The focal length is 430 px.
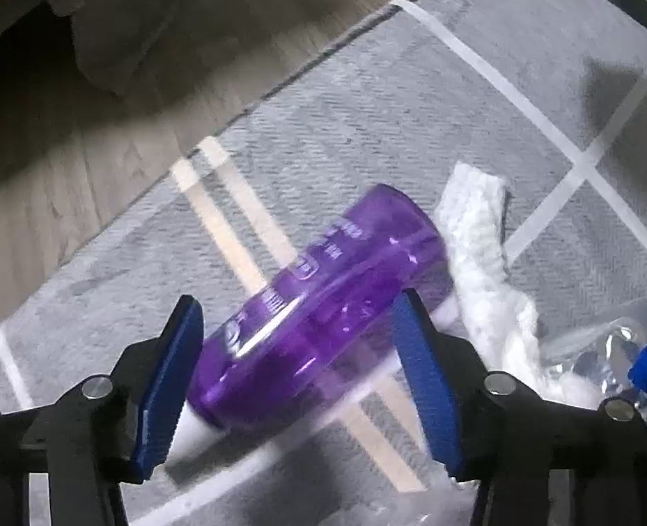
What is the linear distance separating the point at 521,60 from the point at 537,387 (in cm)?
14.1

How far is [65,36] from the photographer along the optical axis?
527 mm

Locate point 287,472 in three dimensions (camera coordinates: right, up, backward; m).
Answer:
(-0.011, -0.073, -0.137)

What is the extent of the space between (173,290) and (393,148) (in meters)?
0.100

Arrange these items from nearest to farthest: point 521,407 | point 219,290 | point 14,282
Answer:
point 521,407, point 219,290, point 14,282

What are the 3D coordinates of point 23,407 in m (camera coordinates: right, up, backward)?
(-0.127, -0.069, -0.146)

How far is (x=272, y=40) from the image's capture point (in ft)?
1.554

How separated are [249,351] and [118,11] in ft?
1.647

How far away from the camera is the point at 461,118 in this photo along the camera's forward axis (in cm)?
16.2

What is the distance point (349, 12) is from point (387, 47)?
0.373 m

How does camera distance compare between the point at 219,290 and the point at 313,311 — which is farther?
the point at 219,290

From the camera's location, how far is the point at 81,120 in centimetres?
47.2

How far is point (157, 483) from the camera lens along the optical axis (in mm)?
138

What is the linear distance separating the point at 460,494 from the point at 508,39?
0.630 feet

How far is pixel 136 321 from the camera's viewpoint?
153 mm

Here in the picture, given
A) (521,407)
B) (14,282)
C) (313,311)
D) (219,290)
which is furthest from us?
(14,282)

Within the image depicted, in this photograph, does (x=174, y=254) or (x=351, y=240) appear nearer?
(x=351, y=240)

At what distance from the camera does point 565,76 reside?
161 millimetres

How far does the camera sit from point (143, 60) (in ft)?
1.600

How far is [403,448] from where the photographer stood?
13.6 cm

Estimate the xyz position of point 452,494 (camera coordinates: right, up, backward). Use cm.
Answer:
(4.5, -8.2, -12.9)

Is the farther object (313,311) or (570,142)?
(570,142)

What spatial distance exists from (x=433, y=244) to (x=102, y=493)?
106 mm
